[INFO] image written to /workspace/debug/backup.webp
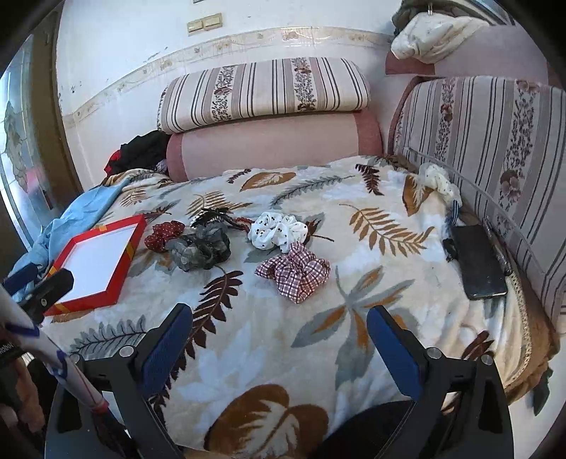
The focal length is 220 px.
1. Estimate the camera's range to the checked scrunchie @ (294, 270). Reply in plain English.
About 0.255 m.
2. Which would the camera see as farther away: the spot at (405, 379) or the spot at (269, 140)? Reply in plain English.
I think the spot at (269, 140).
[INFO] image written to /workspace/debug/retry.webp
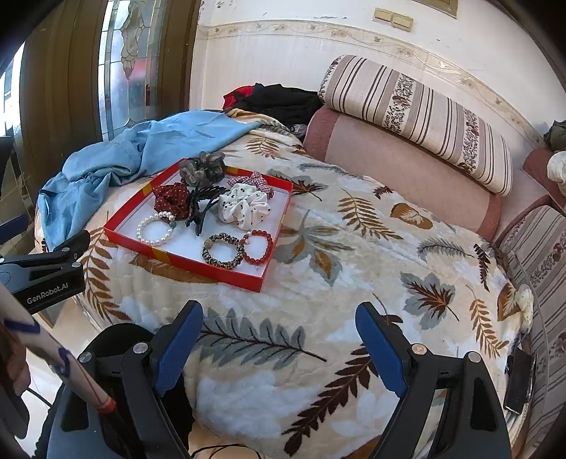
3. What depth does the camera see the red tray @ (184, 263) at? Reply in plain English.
The red tray @ (184, 263) sits about 0.256 m away.
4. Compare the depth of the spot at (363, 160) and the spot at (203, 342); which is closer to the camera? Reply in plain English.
Going with the spot at (203, 342).
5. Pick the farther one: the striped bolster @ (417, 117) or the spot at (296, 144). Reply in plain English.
The spot at (296, 144) is further away.
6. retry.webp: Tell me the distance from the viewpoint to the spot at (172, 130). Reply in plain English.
0.574 m.
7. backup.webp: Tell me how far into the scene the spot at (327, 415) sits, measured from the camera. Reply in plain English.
It's about 0.148 m away.
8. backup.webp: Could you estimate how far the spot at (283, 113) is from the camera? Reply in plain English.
About 0.622 m from the camera.
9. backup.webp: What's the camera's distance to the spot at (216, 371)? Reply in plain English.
It's roughly 0.190 m from the lens.
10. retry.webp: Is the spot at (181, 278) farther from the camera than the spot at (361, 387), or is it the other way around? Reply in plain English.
The spot at (181, 278).
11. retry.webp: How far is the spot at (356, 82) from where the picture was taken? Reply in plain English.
The camera is 0.525 m from the spot at (356, 82).
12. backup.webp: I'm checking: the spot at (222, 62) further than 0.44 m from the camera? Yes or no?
Yes.
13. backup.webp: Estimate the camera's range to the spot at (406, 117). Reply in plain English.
Looks like 0.523 m.
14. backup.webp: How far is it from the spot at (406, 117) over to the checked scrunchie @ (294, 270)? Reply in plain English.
I get 0.650 m.
